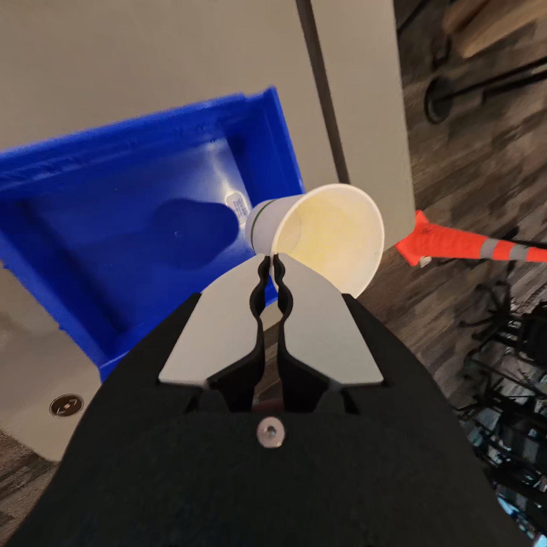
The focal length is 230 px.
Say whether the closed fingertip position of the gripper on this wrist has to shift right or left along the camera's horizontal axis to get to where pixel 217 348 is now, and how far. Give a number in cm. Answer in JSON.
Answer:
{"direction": "left", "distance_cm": 1.7}

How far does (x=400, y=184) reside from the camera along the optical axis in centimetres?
46.7

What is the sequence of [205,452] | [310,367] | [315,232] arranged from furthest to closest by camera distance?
[315,232] > [310,367] > [205,452]

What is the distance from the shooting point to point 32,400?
287 millimetres

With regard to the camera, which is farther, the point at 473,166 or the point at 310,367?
the point at 473,166

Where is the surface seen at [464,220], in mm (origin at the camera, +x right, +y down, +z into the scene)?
(1536, -429, 1843)

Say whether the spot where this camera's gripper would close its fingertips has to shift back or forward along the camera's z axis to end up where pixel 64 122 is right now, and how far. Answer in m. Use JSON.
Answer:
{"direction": "forward", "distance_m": 0.096}

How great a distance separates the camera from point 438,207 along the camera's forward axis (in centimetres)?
166.7

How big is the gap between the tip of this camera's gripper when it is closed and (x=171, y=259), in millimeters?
222

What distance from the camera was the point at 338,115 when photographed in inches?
14.63

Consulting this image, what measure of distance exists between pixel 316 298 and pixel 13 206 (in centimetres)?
32.7

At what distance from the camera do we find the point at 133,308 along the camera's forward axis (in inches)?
12.26

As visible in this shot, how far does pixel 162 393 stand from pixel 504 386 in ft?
15.713

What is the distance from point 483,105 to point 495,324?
197.2 centimetres

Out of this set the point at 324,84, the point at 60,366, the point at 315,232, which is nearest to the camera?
the point at 315,232

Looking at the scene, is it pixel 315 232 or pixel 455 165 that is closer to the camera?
pixel 315 232

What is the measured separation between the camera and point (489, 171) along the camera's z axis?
1823 millimetres

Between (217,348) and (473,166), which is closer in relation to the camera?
(217,348)

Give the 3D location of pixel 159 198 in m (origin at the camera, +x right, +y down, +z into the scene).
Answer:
(-0.146, -0.095, 0.292)

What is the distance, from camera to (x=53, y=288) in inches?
9.20

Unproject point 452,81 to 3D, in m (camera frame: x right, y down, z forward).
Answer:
(1.111, -1.196, 1.426)

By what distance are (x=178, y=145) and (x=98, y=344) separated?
246 millimetres

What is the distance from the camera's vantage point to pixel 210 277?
34.6cm

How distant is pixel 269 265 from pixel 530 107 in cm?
300.7

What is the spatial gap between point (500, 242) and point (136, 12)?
5.420ft

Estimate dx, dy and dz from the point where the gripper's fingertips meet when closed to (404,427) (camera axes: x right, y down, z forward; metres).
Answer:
(0.031, 0.046, -0.090)

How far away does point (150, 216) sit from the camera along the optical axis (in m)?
0.293
